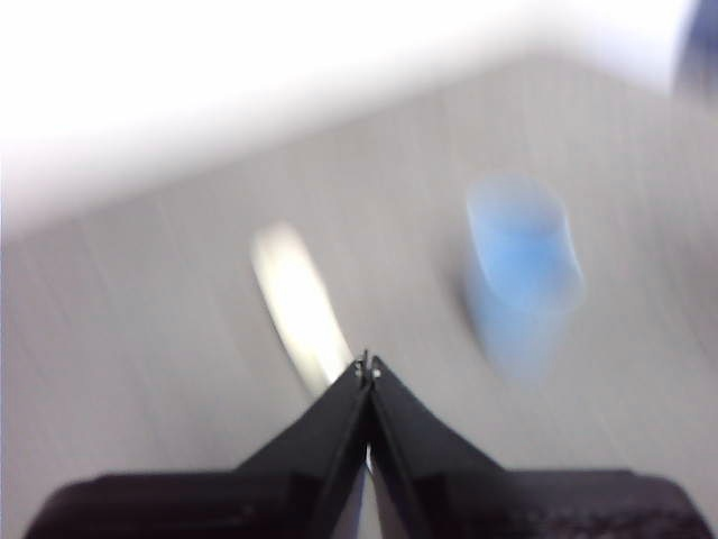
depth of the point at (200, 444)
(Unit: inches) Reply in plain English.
Depth: 16.6 inches.
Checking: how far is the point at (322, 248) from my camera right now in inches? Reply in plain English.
That's 23.9 inches.
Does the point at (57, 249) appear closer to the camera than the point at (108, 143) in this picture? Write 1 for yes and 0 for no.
1
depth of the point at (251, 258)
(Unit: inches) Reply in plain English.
Close to 23.3 inches.
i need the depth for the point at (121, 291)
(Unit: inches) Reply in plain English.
Estimated at 21.6 inches.
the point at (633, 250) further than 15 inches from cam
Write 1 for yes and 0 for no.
1
